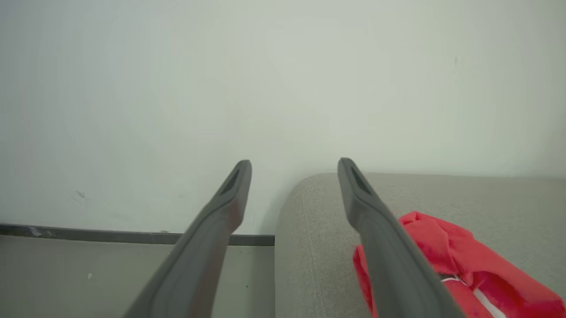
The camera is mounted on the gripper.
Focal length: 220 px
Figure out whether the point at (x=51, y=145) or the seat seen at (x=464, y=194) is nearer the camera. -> The seat seen at (x=464, y=194)
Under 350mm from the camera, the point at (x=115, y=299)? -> No
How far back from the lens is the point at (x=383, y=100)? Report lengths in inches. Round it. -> ~17in
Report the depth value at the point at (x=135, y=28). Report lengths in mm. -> ~363mm
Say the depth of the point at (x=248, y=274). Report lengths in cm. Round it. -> ~60cm
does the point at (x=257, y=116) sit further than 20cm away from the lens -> Yes
